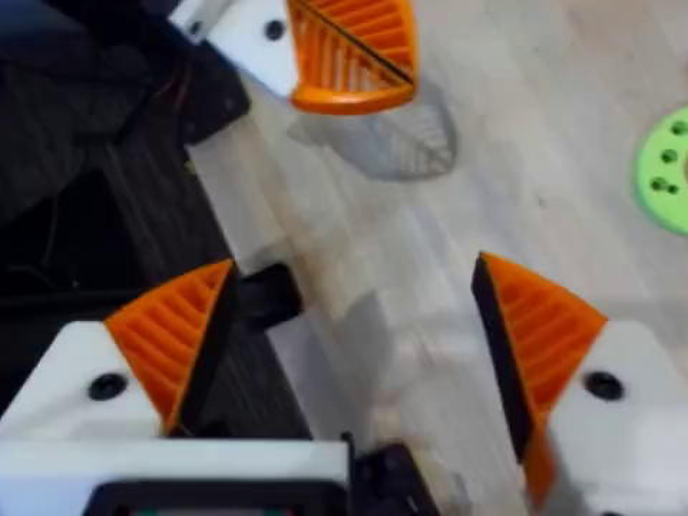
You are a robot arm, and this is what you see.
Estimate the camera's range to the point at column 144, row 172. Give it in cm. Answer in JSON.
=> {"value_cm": 134.7}
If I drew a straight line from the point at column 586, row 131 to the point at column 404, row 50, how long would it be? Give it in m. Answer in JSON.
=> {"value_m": 0.198}
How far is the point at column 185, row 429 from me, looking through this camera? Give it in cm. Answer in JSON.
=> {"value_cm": 12.3}
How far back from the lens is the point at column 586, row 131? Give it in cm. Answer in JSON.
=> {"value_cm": 37.5}
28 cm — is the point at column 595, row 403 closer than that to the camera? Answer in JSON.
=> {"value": true}
